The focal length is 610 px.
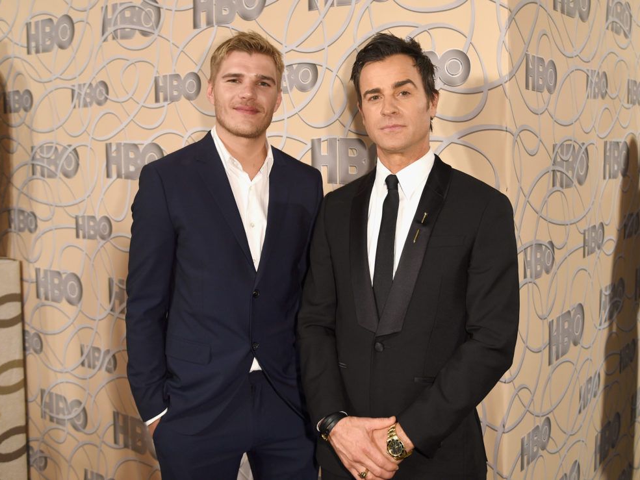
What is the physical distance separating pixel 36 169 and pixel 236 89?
1.65m

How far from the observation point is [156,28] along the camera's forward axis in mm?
2349

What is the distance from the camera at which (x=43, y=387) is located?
3032 millimetres

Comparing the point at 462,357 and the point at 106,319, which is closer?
the point at 462,357

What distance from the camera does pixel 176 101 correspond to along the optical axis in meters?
2.33

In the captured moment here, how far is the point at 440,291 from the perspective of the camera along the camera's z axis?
1.39 m

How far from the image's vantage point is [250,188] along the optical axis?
172cm

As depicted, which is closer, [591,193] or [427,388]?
[427,388]

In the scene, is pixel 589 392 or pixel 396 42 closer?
pixel 396 42

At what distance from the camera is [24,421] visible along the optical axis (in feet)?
9.34

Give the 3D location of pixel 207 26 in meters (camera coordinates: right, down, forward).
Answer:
(-0.41, -0.77, 2.21)

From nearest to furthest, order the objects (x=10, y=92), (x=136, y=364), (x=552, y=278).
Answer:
(x=136, y=364) → (x=552, y=278) → (x=10, y=92)

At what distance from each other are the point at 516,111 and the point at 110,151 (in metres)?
1.67

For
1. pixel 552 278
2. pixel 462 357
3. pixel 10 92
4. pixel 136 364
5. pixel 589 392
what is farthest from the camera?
pixel 10 92

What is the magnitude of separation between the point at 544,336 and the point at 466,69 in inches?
34.6

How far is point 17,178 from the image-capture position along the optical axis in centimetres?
299

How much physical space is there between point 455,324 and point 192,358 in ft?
2.34

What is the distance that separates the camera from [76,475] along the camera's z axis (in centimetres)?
296

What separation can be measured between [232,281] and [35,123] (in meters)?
1.77

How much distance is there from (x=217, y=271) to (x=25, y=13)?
195 cm

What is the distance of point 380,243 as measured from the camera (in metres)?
1.45

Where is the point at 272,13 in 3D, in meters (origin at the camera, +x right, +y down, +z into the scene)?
(-0.16, -0.76, 2.06)

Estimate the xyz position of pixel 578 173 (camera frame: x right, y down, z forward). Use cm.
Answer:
(91, -23, 215)
